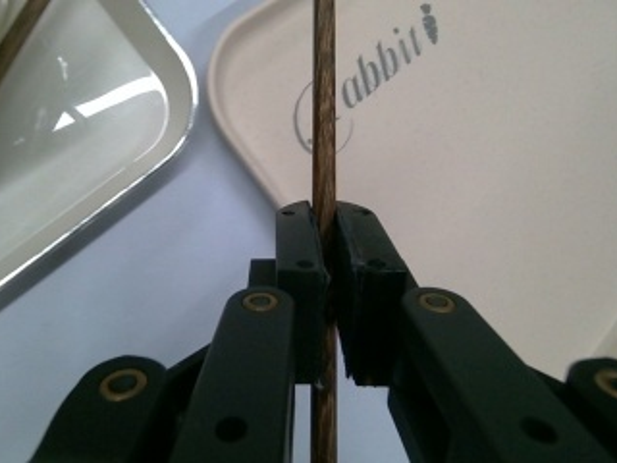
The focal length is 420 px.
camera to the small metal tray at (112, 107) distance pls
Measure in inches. Somewhere near 6 in.
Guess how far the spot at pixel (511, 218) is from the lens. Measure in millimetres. Approximately 234 mm.
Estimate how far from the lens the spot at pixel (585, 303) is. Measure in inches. 10 in from the camera.
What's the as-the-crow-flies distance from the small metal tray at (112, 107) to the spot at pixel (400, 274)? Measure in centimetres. I get 13 cm.
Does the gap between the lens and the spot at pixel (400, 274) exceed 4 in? No
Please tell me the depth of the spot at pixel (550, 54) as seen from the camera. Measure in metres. Roughly 0.25 m.
